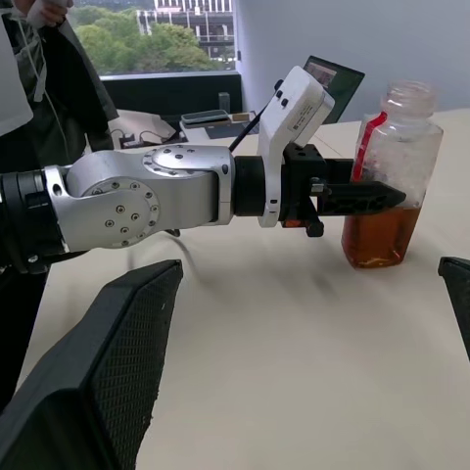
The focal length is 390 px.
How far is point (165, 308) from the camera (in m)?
0.090
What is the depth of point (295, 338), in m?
0.285
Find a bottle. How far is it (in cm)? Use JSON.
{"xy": [399, 144], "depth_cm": 28.8}
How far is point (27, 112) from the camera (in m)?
0.688
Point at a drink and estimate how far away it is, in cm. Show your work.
Location: (374, 240)
Edge pixels: (342, 237), (410, 237)
Apparent span = 410 − 342 = 68 px
Real span ≈ 6.0 cm
Depth = focal length × real span / apparent span = 390 × 6.0 / 68 = 34.4 cm
